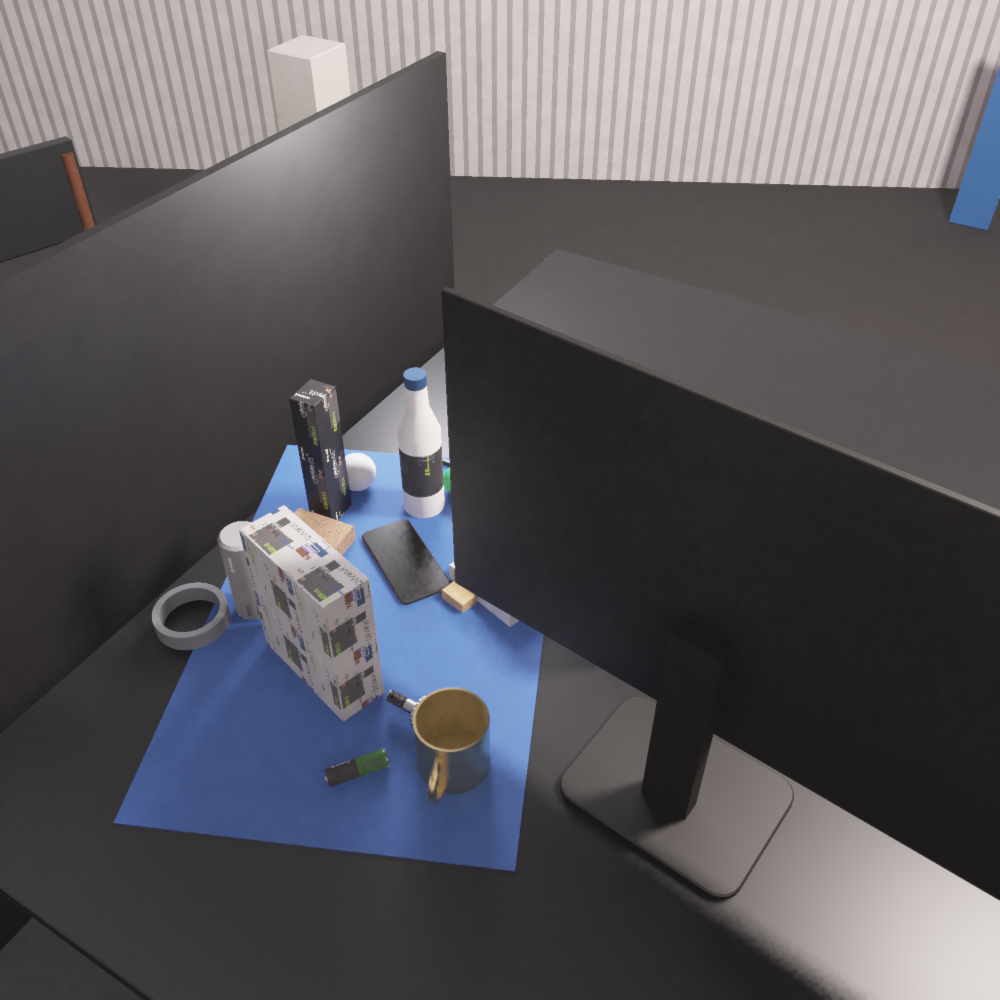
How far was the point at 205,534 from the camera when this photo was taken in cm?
177.1

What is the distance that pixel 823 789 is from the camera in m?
0.916

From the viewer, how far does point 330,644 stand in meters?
1.058

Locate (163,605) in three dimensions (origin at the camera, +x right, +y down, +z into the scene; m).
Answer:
(-0.435, 0.136, 1.260)

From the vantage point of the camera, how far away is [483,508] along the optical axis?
1.015 metres

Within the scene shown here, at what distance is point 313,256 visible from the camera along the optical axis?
1767 mm

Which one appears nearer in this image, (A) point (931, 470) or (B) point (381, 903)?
(B) point (381, 903)

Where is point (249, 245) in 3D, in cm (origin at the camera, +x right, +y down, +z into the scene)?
(-41.4, -42.1, 161.2)

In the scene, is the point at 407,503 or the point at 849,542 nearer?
the point at 849,542

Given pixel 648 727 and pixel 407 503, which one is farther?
pixel 407 503

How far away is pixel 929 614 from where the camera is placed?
729 mm

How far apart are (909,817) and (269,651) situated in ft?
2.478

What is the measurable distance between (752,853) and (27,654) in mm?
1106

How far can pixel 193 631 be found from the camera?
1.224 metres

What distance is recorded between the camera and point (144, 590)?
1679 millimetres

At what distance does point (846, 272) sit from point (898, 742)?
292.3 centimetres

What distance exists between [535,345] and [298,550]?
1.308ft
